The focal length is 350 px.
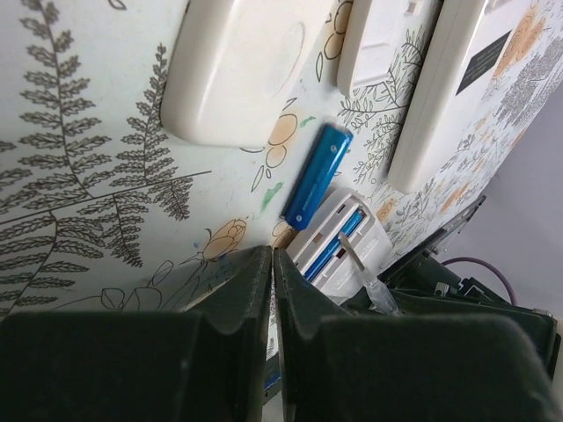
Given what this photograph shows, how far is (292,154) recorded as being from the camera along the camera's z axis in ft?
0.401

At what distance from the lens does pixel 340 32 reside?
102mm

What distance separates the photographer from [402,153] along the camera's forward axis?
17.7 cm

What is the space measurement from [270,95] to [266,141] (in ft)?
0.047

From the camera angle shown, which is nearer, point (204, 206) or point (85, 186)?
point (85, 186)

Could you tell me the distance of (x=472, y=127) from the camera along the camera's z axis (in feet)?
0.934

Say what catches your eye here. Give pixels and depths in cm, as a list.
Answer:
- battery (318, 176): 13.0 cm

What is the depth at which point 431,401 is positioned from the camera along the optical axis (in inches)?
1.16

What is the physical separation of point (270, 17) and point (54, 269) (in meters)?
0.077

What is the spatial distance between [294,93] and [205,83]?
1.51 inches

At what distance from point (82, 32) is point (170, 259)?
6.8 centimetres

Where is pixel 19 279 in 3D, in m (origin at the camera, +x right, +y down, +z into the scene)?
(-0.057, 0.014, 0.076)

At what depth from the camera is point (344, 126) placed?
13.6cm

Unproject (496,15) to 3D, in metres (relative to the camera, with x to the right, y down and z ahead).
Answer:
(0.085, -0.076, 0.131)

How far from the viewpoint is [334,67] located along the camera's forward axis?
0.110 metres

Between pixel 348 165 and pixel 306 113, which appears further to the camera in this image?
pixel 348 165

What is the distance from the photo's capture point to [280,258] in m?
0.133

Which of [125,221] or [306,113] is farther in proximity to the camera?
[306,113]
